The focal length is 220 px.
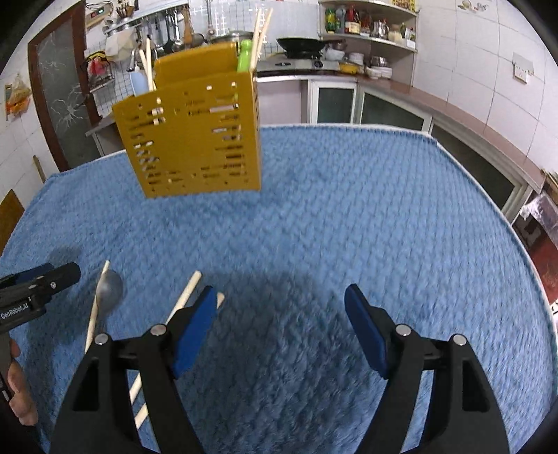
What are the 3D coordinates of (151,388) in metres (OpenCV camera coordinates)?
(-0.037, 0.046, 0.041)

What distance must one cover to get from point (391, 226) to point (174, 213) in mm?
229

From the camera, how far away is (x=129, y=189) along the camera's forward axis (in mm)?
254

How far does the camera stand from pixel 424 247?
0.578 feet

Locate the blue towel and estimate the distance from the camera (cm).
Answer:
(366, 195), 22.8 cm

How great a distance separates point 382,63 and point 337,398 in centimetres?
188.4

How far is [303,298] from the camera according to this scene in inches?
5.94

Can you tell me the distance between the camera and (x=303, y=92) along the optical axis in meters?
1.013

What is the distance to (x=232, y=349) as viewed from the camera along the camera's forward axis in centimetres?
12.5

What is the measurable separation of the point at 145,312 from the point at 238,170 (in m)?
0.165

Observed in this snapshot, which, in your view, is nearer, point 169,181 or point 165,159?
point 165,159

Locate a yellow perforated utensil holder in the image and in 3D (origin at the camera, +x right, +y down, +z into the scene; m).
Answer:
[195, 136], at (-0.082, -0.091, 0.186)

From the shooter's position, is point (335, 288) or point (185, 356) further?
point (335, 288)

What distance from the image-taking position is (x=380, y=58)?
112.0cm

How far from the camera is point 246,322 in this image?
0.138 m

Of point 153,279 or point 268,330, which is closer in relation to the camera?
point 268,330

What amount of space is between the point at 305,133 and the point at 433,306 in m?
0.320

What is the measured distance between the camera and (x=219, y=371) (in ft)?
0.375

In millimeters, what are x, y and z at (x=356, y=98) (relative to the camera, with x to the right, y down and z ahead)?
(466, -792, 1063)

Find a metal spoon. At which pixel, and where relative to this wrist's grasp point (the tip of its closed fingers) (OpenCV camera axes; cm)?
[110,287], offset (-14.9, 1.4, 1.0)
